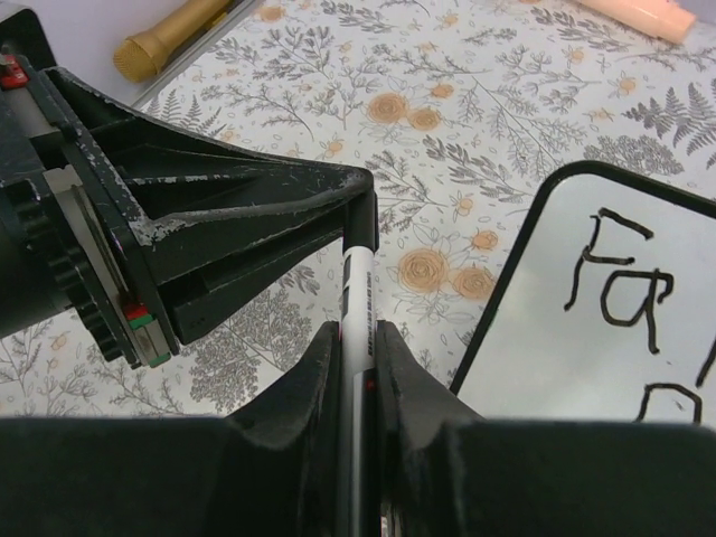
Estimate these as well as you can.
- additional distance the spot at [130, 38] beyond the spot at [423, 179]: 14.6 cm
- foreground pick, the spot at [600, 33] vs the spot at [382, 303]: the spot at [382, 303]
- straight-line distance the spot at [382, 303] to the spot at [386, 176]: 12.4 cm
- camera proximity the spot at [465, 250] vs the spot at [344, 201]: the spot at [344, 201]
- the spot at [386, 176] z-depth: 43.4 cm
